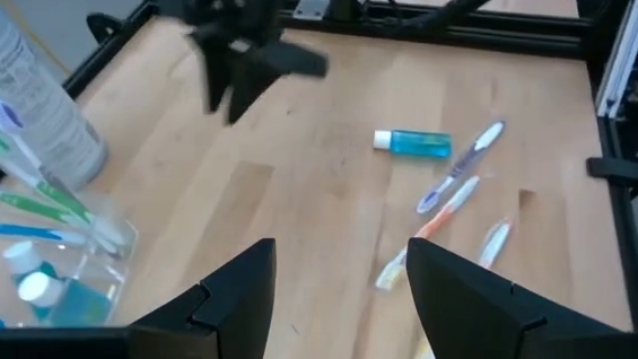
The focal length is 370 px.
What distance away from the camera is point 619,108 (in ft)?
1.549

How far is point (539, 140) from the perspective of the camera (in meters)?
0.455

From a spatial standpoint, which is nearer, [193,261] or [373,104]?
[193,261]

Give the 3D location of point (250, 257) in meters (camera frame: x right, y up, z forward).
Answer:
(-0.017, -0.019, 0.089)

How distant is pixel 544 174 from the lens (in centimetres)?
42.6

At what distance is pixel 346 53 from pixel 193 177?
30.4 centimetres

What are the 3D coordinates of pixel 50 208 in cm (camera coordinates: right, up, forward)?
(-25.3, -2.7, 33.2)

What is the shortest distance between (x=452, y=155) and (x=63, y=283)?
1.394ft

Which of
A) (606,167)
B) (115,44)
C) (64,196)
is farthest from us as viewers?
(115,44)

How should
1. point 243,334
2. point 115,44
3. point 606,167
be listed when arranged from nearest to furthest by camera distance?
point 243,334 → point 606,167 → point 115,44

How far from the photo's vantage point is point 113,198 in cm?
43.7

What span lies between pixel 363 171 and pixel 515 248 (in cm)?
18.0

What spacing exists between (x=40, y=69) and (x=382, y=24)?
0.464 m

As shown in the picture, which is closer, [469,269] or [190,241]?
[469,269]

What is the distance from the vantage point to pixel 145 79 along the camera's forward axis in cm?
56.4

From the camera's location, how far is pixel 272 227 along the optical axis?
0.403 metres

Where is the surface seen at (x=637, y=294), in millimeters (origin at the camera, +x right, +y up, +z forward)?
(293, -106, 342)

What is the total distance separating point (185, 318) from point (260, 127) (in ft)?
1.467

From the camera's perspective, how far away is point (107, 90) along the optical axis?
0.555m

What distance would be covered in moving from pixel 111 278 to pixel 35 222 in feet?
0.292

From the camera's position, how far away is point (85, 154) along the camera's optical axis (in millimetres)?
432

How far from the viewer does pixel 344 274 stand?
367mm

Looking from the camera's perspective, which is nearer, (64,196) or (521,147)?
(64,196)
